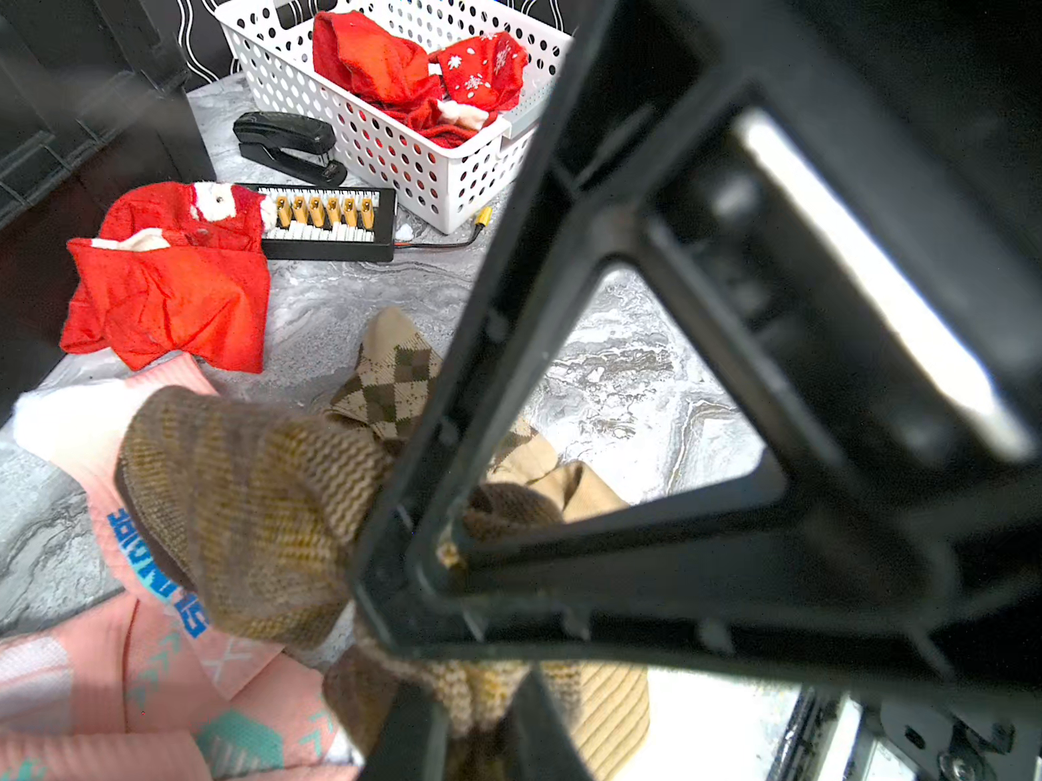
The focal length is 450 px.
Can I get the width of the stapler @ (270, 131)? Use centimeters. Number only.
5.2

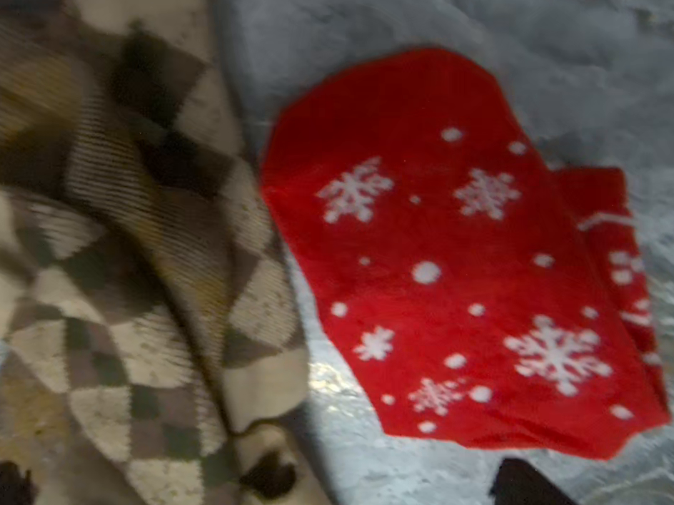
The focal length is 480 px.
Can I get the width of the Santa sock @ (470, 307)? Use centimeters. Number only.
9.6

